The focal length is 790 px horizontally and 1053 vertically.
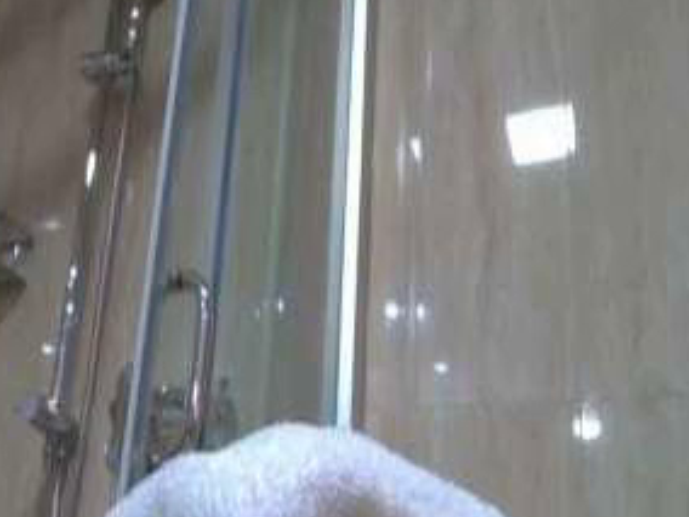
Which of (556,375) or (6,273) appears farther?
(6,273)

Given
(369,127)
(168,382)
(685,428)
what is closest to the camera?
(168,382)

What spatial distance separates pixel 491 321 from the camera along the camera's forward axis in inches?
43.19

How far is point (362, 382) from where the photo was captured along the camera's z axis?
1.114m

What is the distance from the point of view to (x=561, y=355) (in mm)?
1052

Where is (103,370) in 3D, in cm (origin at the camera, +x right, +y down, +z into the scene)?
(-40.2, 13.8, 126.3)

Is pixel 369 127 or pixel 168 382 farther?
pixel 369 127

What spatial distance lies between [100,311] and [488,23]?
71.3 cm

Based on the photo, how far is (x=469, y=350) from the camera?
1092mm

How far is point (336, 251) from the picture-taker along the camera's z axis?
115.8cm

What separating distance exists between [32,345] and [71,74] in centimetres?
43.0

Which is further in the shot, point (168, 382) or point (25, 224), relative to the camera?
point (25, 224)

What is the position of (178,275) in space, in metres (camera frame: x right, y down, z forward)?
(-0.167, 0.012, 0.773)

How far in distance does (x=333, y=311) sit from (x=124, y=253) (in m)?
0.422

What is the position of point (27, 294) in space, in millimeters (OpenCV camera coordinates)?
(-581, 47, 1373)

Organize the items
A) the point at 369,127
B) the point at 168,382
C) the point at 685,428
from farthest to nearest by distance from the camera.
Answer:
1. the point at 369,127
2. the point at 685,428
3. the point at 168,382

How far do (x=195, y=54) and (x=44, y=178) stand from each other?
2.401 ft

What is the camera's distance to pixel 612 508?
968 millimetres

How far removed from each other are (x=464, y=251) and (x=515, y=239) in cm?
6.8

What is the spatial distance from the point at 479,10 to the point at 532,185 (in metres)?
0.254

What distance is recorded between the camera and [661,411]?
0.993 meters

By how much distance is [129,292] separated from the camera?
1.280m

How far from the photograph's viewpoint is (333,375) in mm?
1088
